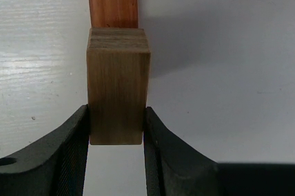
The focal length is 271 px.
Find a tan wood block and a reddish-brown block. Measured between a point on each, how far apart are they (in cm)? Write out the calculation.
Tan wood block: at (118, 86), depth: about 13.1 cm
Reddish-brown block: at (113, 2), depth: about 16.4 cm
Difference across the image: about 5.0 cm
Depth difference = 16.4 - 13.1 = 3.3 cm
Straight-line distance = sqrt(difference across the image^2 + depth difference^2) = sqrt(5.0^2 + 3.3^2) = 6.0 cm
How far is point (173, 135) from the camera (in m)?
0.099
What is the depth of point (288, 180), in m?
0.032
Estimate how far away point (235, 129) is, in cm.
22.4
